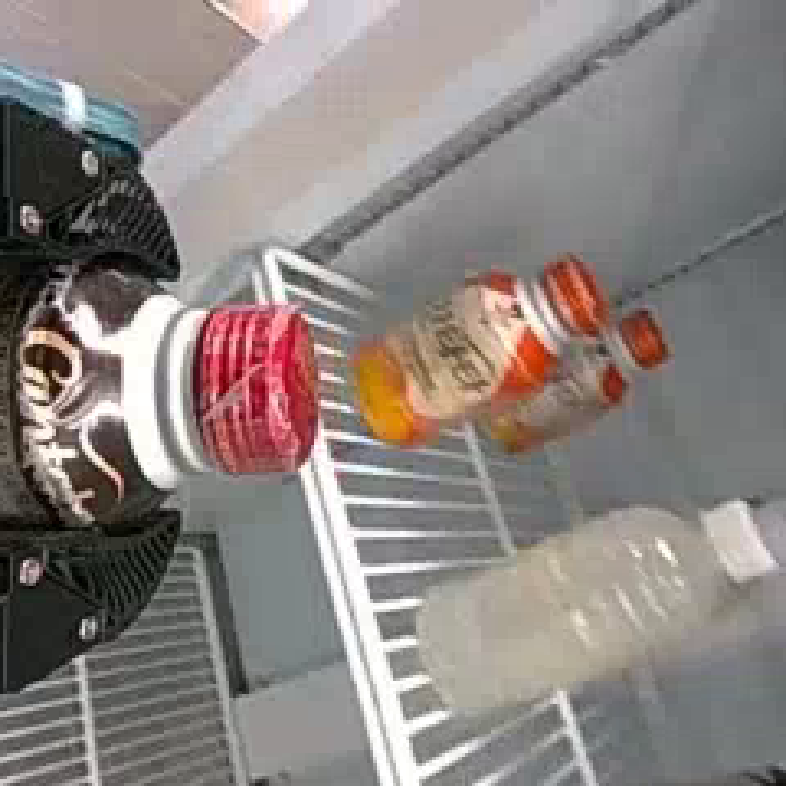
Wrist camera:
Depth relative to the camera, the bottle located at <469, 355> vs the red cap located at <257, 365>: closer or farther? farther
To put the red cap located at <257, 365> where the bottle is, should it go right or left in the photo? right
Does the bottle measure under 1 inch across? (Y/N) N
